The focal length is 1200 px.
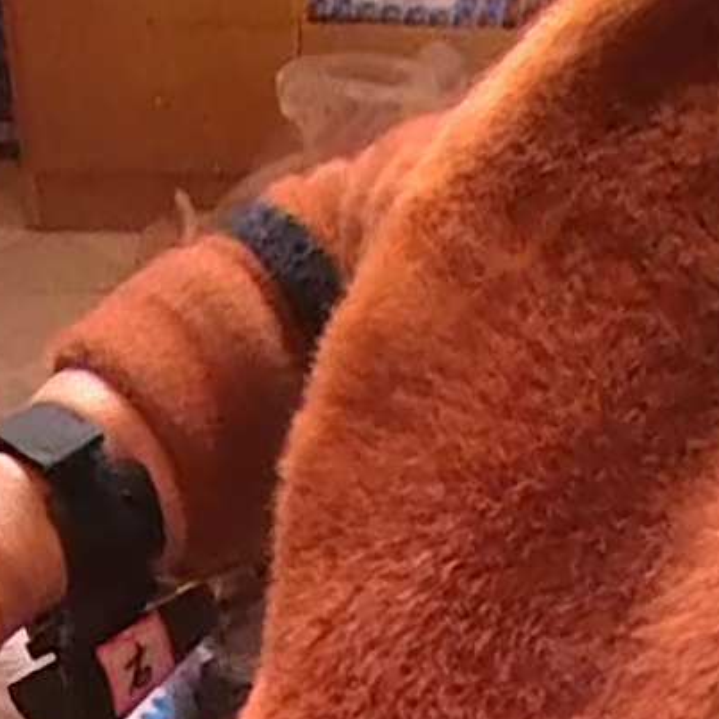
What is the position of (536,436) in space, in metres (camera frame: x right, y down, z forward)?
(0.028, 0.012, 0.189)

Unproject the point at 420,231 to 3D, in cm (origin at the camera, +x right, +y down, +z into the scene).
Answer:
(1.1, -2.3, 21.9)

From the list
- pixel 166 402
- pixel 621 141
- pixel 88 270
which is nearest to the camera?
pixel 621 141

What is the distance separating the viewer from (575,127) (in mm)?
214

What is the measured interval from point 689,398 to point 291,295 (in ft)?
0.76

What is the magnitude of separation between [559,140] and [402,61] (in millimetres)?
1035

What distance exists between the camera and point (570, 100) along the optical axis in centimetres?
21.7

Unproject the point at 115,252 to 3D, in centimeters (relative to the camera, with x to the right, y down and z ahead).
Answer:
(-28.0, -12.2, 137.7)

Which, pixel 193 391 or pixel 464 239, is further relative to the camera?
pixel 193 391

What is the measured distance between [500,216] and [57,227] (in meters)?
1.27

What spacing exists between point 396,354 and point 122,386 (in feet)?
0.63

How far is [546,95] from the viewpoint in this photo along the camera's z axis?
21.9cm

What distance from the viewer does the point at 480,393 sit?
19.6 cm

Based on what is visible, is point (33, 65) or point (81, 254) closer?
point (33, 65)

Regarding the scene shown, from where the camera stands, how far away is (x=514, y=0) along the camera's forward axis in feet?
4.19

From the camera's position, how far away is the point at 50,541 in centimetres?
34.9

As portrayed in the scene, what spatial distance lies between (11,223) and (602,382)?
4.135ft

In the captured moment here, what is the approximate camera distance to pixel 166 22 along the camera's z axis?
3.894 feet

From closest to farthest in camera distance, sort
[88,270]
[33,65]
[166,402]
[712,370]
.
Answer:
[712,370] → [166,402] → [33,65] → [88,270]

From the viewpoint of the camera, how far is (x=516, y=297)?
0.20 m

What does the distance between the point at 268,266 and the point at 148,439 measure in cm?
7.8

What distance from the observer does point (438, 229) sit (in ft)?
0.71
